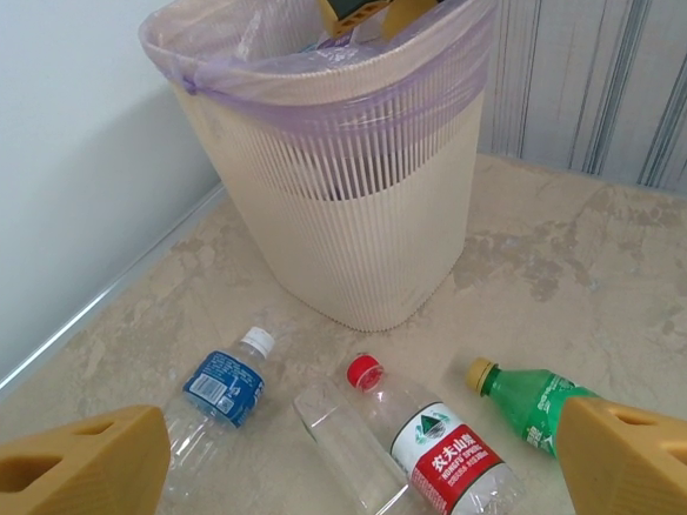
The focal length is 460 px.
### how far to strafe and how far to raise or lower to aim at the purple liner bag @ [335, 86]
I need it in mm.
left by 13 millimetres, up by 43 millimetres

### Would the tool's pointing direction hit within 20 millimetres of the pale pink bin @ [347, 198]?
nope

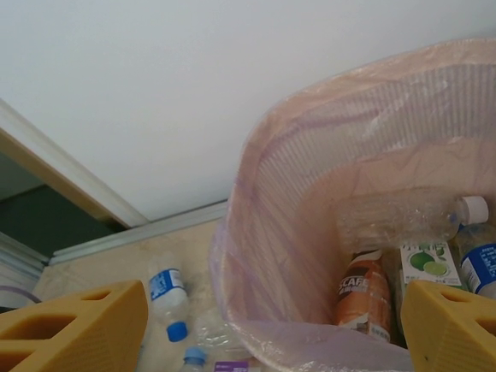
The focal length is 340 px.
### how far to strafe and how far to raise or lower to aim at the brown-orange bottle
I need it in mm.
right by 92 millimetres, down by 200 millimetres

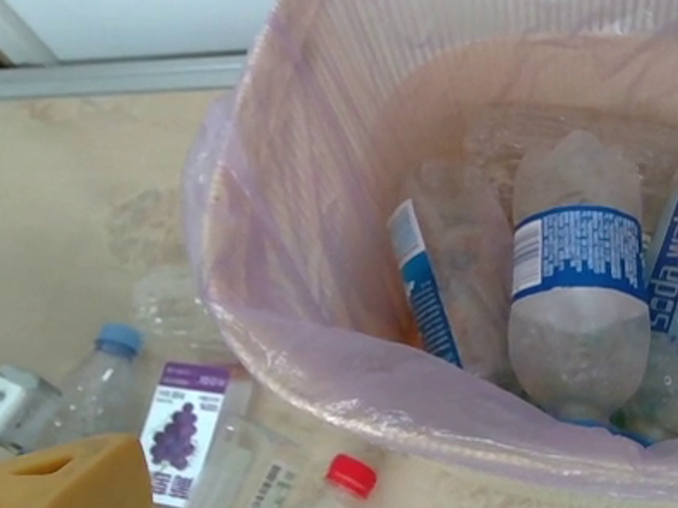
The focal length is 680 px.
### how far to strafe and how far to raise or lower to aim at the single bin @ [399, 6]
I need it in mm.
left by 17 millimetres, up by 19 millimetres

